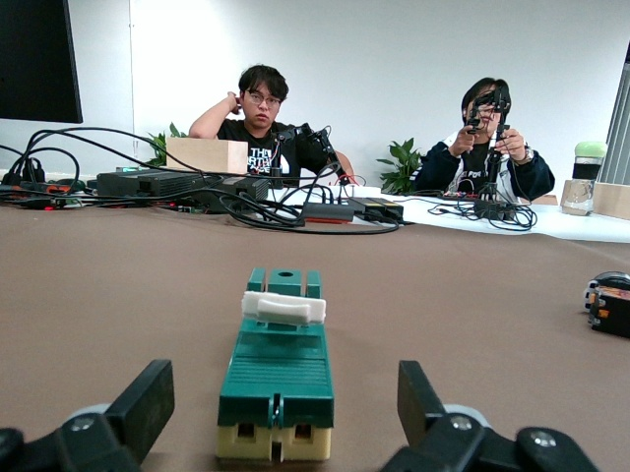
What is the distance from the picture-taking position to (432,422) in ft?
0.369

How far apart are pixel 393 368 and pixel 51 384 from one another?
17.8 cm

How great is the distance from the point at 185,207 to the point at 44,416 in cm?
52.6

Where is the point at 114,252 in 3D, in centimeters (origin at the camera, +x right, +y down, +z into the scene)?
(-21.9, 1.3, 40.9)

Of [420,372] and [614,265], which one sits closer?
[420,372]

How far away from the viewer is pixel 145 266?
368mm

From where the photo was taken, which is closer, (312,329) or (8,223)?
(312,329)

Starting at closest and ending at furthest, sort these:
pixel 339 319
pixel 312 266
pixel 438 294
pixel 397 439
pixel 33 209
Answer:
pixel 397 439 → pixel 339 319 → pixel 438 294 → pixel 312 266 → pixel 33 209

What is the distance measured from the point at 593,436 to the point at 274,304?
159 mm

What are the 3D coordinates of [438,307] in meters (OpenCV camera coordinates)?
(0.101, 0.056, 0.319)

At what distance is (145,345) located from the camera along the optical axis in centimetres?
22.8

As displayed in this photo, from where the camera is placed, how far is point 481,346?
0.835ft

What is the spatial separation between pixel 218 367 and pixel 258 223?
0.383 m

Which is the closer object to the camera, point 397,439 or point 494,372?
point 397,439

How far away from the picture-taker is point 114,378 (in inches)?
7.65

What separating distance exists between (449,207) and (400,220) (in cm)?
37.6

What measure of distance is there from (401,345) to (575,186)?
1.218 m

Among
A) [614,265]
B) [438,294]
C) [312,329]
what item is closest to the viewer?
[312,329]

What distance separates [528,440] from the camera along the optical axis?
0.097 m

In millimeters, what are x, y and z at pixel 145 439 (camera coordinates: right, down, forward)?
(-57, 66, 125)

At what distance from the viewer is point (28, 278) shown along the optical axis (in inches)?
12.59

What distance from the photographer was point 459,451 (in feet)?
0.307

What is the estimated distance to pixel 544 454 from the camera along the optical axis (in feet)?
0.299
